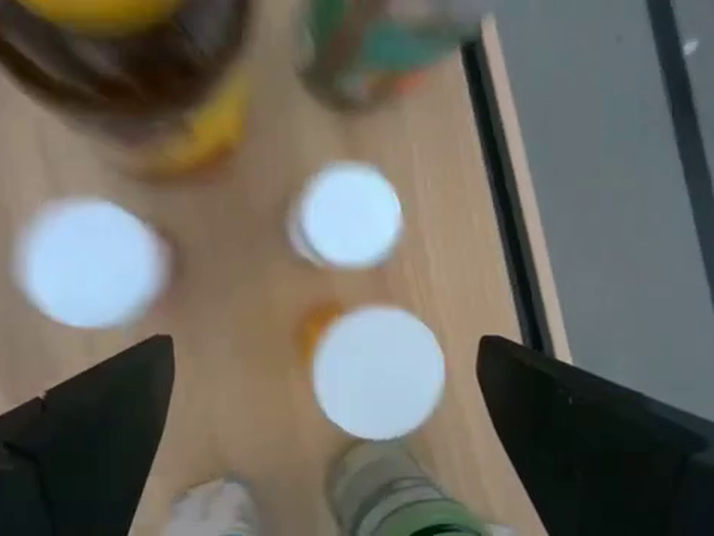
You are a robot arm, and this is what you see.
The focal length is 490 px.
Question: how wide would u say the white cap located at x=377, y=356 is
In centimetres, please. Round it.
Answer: 4 centimetres

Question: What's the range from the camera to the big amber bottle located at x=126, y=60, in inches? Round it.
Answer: 4 inches

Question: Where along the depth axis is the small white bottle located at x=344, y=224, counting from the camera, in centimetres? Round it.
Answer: 16 centimetres

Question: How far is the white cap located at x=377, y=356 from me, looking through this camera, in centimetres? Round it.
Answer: 16 centimetres

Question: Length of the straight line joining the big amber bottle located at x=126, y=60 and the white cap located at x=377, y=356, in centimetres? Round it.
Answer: 11 centimetres

